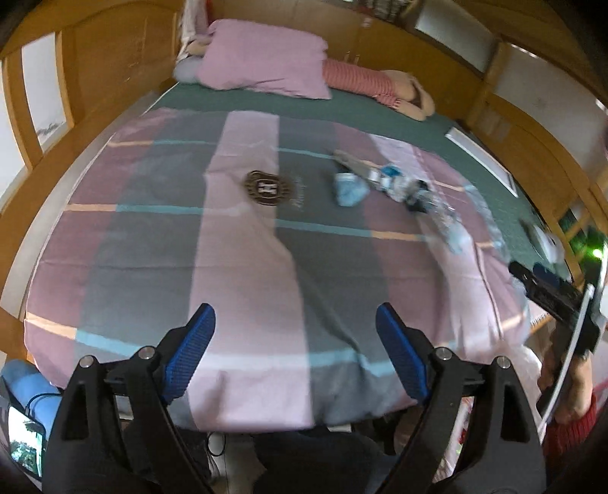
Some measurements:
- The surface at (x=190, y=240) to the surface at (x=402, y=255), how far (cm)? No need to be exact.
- 32 centimetres
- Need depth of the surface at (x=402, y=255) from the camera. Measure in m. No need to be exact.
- 0.35 metres
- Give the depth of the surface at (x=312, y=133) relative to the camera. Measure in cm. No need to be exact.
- 53 centimetres
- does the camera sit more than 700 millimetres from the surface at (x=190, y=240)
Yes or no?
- No
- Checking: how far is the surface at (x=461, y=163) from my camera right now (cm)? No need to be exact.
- 73 centimetres
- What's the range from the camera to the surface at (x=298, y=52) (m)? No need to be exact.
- 0.69 metres
